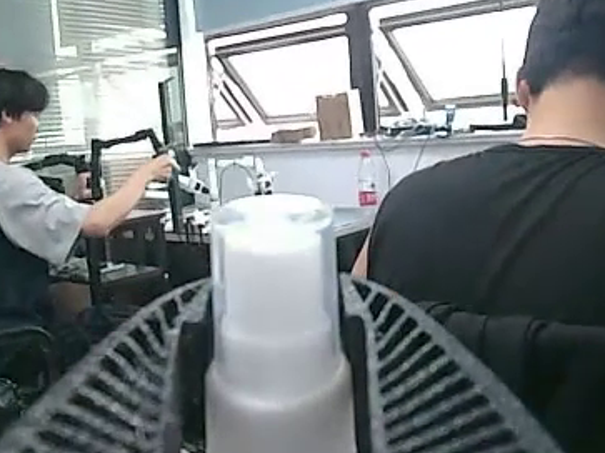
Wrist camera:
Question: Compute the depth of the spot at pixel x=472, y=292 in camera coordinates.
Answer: around 72.1 cm

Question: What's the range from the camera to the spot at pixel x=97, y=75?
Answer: around 312.9 cm

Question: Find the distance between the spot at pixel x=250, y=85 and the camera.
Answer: around 310.5 cm

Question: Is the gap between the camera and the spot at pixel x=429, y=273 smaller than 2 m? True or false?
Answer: true

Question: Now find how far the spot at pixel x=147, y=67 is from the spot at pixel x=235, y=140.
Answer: around 52.7 cm

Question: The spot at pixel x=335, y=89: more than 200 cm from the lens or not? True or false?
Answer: true

